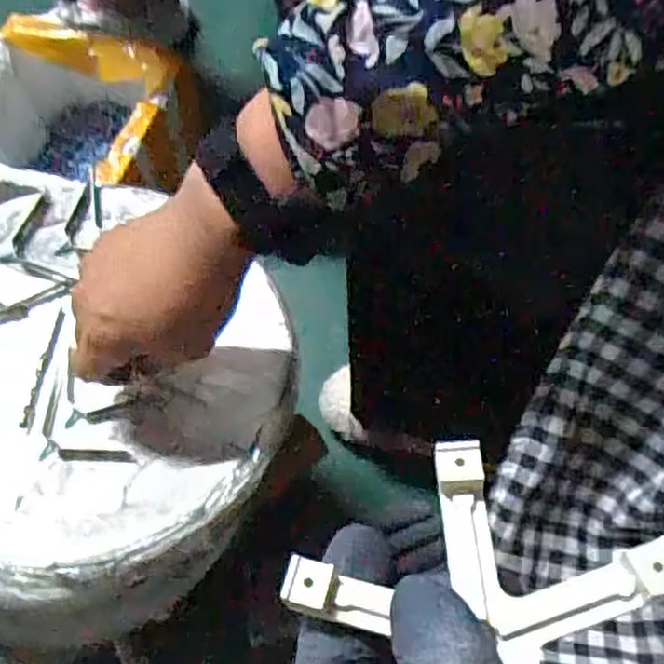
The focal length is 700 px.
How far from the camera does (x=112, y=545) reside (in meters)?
0.36

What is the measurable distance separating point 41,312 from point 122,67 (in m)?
0.36

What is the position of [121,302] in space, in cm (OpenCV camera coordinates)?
(-10.2, -1.4, 33.3)

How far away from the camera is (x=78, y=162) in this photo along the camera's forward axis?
29.94 inches

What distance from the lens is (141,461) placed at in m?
0.39

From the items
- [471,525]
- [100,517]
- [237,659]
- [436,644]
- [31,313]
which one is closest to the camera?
[436,644]

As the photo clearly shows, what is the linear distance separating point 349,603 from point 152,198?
34.5 centimetres

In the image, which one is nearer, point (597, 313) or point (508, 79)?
point (508, 79)

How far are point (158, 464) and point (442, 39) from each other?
0.846ft

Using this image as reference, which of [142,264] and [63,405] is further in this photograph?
[63,405]

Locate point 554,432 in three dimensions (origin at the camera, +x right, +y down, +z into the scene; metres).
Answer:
(0.118, 0.054, 0.384)

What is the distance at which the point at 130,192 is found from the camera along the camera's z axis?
0.47 metres

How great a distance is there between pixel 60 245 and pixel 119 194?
2.12 inches

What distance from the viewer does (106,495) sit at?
1.245 ft

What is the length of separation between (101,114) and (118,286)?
49.4cm

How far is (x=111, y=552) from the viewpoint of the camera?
0.36 m

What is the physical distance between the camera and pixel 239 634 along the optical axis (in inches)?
21.97

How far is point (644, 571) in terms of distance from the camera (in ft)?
0.65

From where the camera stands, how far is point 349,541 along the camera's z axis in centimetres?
22.2

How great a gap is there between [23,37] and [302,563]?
2.217 ft

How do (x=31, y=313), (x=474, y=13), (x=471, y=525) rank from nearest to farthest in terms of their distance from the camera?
(x=471, y=525), (x=474, y=13), (x=31, y=313)

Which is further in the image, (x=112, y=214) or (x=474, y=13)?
(x=112, y=214)

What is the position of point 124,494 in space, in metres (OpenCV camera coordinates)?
(-0.116, 0.091, 0.379)
